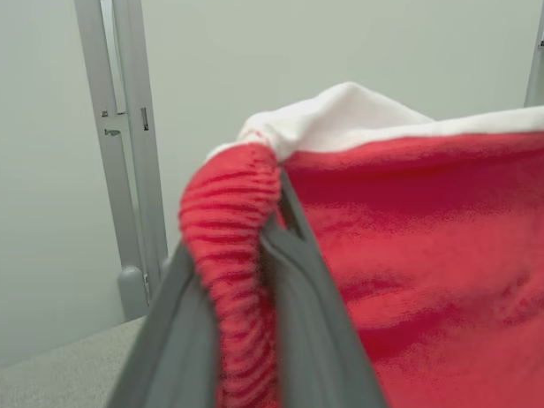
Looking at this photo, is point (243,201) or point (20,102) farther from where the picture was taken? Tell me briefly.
Point (20,102) lies farther out.

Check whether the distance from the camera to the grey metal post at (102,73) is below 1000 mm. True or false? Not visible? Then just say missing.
true

